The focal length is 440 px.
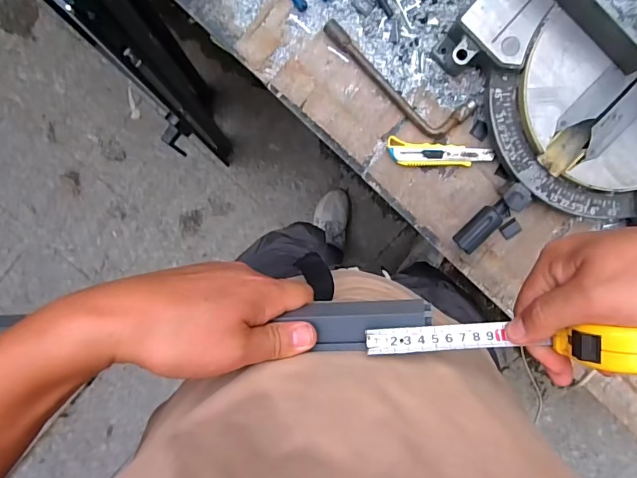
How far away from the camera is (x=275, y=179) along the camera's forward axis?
1.44 m

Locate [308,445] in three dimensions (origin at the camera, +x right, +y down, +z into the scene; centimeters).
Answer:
(-0.5, 12.2, 25.6)

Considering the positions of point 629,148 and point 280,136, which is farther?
point 280,136

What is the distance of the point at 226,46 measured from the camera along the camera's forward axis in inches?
28.19

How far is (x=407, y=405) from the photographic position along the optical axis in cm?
28.0

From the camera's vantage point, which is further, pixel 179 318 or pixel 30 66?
pixel 30 66

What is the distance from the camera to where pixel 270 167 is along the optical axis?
1441 millimetres

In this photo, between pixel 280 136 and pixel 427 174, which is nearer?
pixel 427 174

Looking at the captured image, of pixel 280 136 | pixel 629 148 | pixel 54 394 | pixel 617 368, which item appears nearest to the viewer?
pixel 617 368

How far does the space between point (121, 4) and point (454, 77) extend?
22.06 inches

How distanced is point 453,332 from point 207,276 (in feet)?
0.59

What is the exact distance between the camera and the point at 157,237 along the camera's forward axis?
1.51 meters

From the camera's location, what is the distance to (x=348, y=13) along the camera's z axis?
2.294 feet

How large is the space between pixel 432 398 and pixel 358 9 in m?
0.62

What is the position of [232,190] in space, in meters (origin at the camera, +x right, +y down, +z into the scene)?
(-0.268, -0.154, 1.460)

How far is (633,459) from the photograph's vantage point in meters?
1.42

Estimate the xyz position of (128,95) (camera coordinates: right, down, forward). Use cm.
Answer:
(-57.6, -43.9, 144.8)

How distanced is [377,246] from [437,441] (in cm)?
118.9

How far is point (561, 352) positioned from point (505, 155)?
1.394 feet

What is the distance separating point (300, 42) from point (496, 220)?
41.1 cm

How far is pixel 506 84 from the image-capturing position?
2.058 feet

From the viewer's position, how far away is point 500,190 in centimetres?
69.0

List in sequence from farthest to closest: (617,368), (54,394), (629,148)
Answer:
(629,148)
(54,394)
(617,368)
